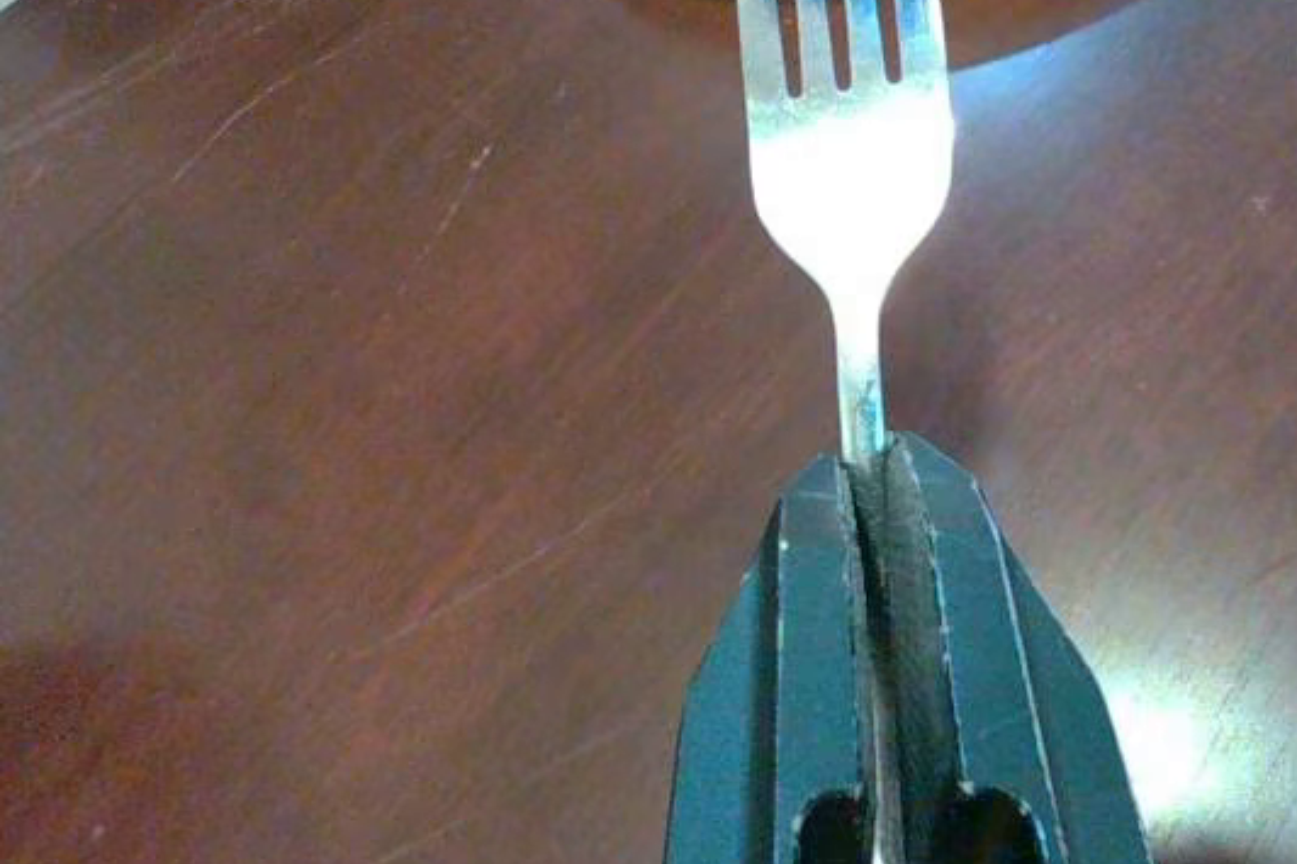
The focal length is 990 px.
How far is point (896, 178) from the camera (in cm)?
11.5
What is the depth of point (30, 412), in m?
0.241
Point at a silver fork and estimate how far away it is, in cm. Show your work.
Pixel: (852, 159)
Edge pixels: (751, 141), (952, 123)
Size in the image = √((952 − 751)² + (141 − 123)²) = 202 px
Actual size ≈ 2.4 cm
Depth = focal length × actual size / size in the image = 990 × 2.4 / 202 = 11.8 cm
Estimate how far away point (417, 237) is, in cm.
23.0
